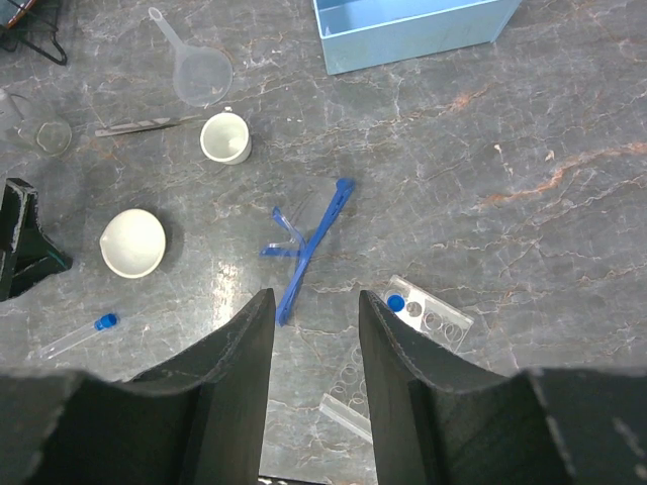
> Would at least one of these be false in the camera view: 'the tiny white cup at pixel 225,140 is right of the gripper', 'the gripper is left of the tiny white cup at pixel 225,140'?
Yes.
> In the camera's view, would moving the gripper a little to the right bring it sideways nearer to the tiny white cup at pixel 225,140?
No.
